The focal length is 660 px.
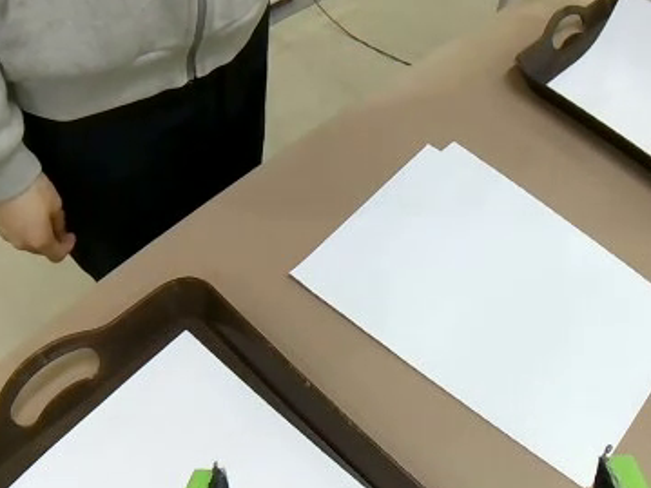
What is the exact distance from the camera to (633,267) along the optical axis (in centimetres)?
57.6

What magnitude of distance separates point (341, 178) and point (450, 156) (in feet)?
0.375

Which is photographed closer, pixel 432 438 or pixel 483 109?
pixel 432 438

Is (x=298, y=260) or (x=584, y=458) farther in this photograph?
(x=298, y=260)

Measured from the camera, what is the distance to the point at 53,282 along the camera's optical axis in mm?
1527

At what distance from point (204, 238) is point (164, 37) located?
0.189m

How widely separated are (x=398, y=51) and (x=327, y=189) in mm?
1664

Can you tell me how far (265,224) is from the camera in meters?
0.578

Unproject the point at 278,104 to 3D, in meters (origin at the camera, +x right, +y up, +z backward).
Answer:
(-0.146, 0.421, -1.953)

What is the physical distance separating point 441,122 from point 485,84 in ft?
0.295

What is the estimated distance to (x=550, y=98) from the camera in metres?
0.677

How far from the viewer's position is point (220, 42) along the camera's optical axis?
25.68 inches

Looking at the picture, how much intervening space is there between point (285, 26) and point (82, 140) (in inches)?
65.71

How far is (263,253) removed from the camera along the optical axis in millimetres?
560

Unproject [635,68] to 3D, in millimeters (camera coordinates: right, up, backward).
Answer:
(371, 219, -716)

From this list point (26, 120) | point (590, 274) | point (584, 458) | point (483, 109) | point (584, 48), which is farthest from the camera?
point (584, 48)

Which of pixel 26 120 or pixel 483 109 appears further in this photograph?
pixel 483 109

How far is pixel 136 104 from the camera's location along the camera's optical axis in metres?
0.644

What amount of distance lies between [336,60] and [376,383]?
5.731ft

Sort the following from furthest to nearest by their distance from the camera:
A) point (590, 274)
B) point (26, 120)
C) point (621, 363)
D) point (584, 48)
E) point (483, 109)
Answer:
point (584, 48) > point (483, 109) > point (26, 120) > point (590, 274) > point (621, 363)

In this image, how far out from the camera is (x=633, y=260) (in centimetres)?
58.1

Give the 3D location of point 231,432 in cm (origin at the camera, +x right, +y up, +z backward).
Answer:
(-7.1, -13.6, -46.2)

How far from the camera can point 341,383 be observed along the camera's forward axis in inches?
19.47
